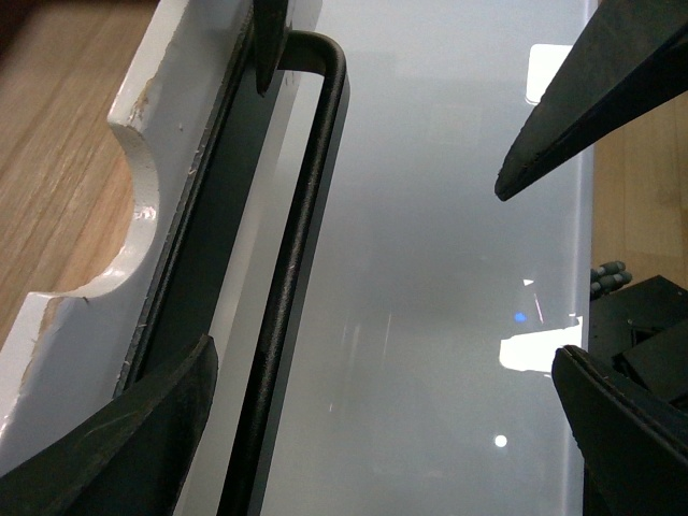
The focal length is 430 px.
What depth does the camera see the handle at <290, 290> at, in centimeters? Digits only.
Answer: 10.9
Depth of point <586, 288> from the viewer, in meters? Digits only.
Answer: 0.274
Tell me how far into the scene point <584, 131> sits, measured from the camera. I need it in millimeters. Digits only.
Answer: 102
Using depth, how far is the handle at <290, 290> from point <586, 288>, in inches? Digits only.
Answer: 9.3
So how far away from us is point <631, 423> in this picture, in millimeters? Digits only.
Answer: 76
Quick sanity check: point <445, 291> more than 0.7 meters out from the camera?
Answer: Nope
